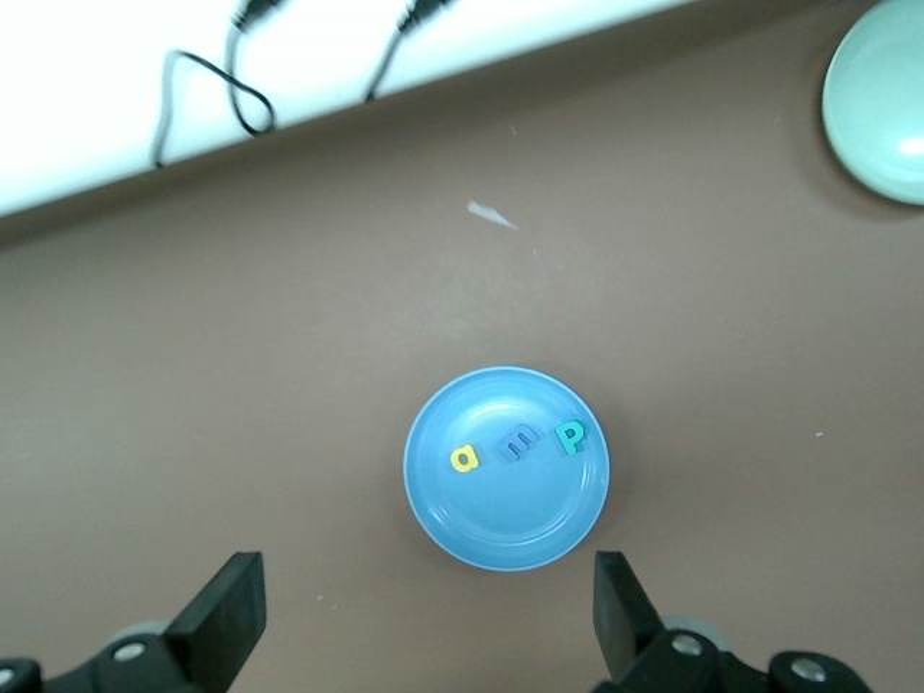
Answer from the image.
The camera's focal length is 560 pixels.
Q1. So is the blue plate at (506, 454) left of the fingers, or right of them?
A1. Right.

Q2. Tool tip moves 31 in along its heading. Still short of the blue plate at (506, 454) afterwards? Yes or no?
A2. No.

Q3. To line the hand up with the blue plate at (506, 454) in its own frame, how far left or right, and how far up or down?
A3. Right 1.9 in, down 2.8 in.

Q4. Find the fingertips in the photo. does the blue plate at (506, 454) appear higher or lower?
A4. Higher.

